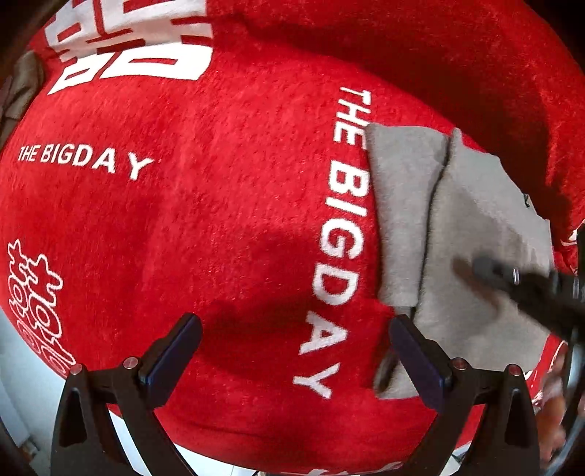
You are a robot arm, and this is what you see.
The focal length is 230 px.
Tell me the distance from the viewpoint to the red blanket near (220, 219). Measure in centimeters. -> 16.1 cm.
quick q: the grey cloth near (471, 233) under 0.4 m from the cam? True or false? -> True.
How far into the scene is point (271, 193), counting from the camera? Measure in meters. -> 0.168 m.
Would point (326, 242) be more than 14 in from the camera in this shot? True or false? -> False.
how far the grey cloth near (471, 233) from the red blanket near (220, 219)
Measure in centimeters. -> 22.3 cm.
